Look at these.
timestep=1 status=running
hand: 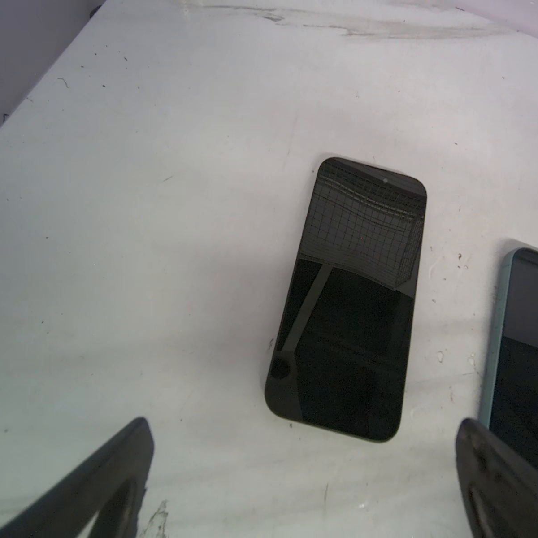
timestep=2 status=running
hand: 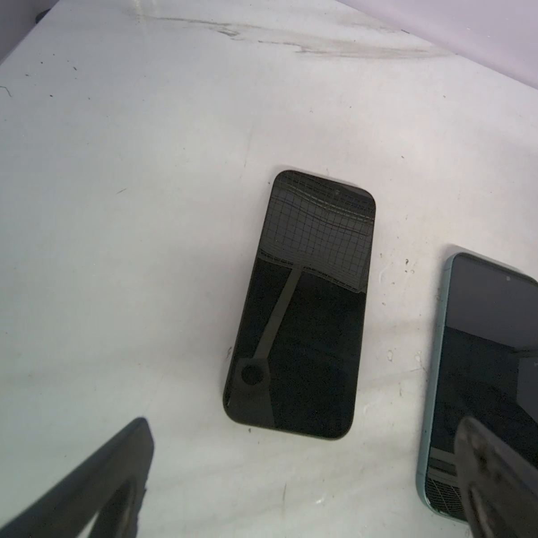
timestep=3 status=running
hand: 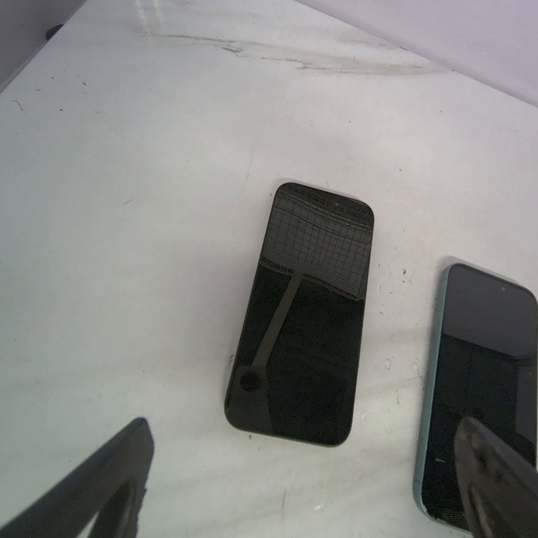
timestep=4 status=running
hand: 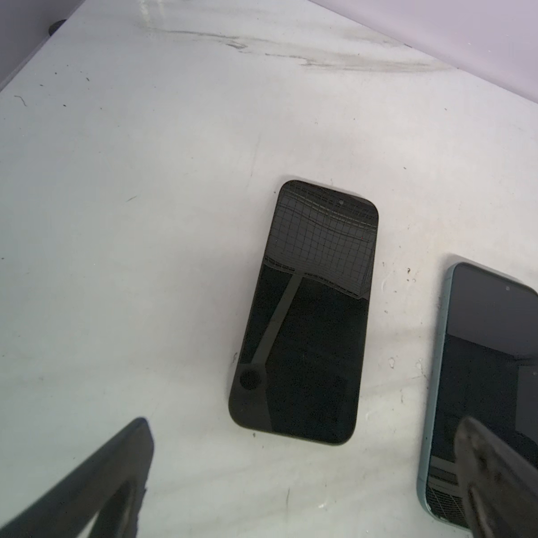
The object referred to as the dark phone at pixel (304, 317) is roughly 5.9 inches long.
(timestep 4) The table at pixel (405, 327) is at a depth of 8.0 inches.
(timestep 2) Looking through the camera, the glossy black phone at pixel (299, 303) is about 7.3 inches away.
